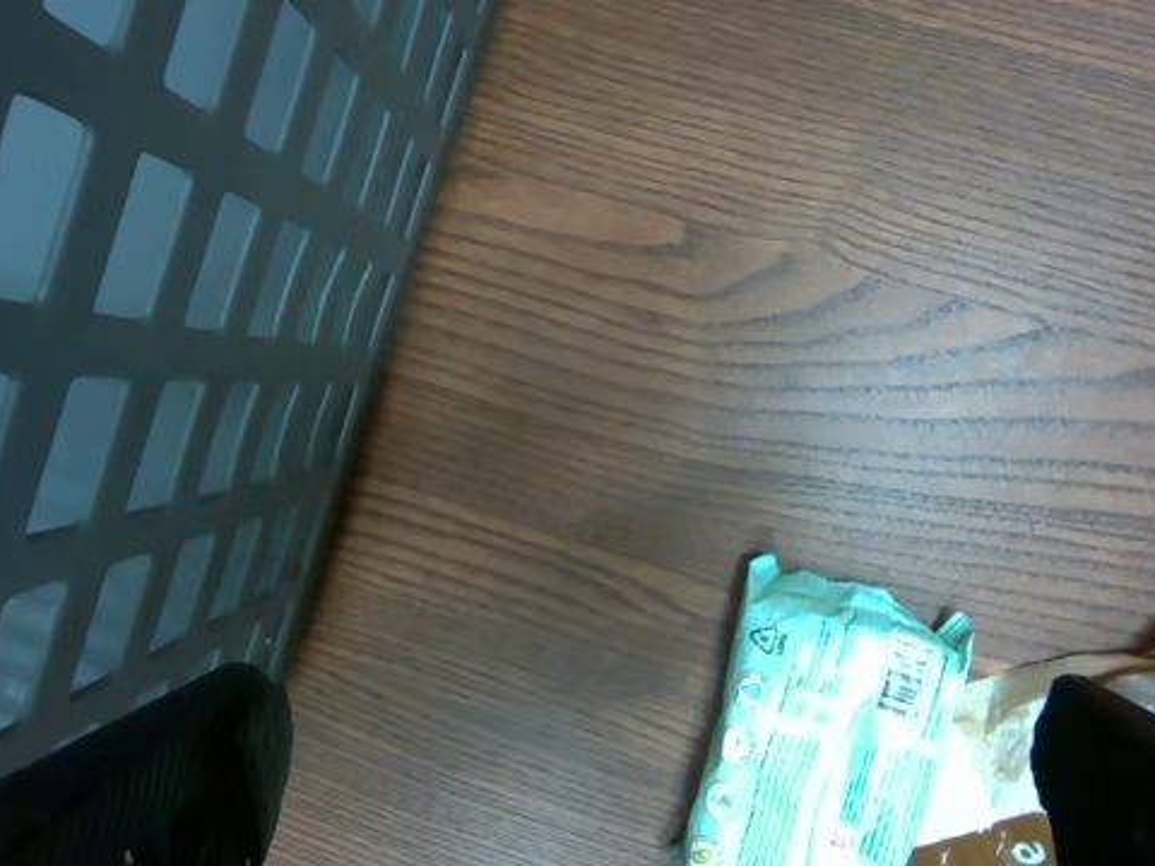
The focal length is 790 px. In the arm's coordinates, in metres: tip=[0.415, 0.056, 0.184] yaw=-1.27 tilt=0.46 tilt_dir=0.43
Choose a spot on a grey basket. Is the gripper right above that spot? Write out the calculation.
Grey basket: pixel (162, 159)
Going straight down, the gripper lands at: (680, 528)
Offset right in the picture ≈ -0.078 m
Offset up in the picture ≈ 0.076 m
Picture right, in the arm's axes = (cos(yaw), sin(yaw)) = (cos(-1.27), sin(-1.27)) = (0.296, -0.955)
Picture up, in the arm's axes = (-sin(yaw), cos(yaw)) = (0.955, 0.296)
Move = offset right × picture right + offset up × picture up = -0.078 × (0.296, -0.955) + 0.076 × (0.955, 0.296) = (0.049, 0.097) m
New position = tip + move = (0.415, 0.056) + (0.049, 0.097) = (0.464, 0.153) m
Distance to move = √(0.049² + 0.097²) = 0.109 m
Lined up (within 0.02 m)? 0.109 ≥ 0.02, so no
